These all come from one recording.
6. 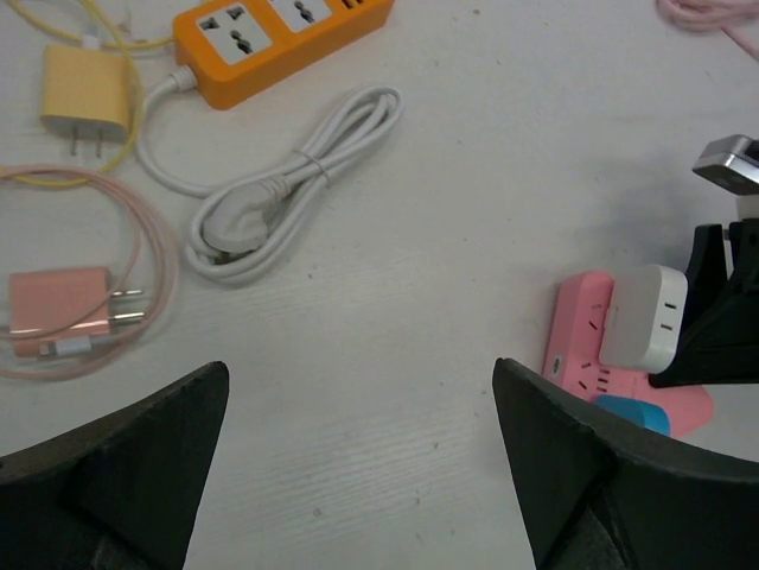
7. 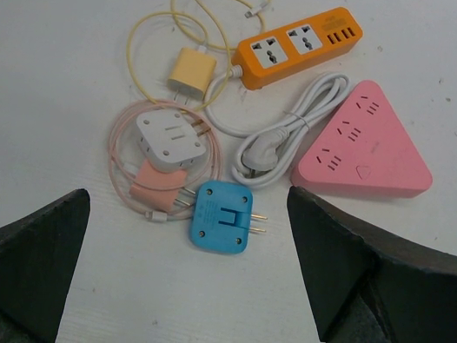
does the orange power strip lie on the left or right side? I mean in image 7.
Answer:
right
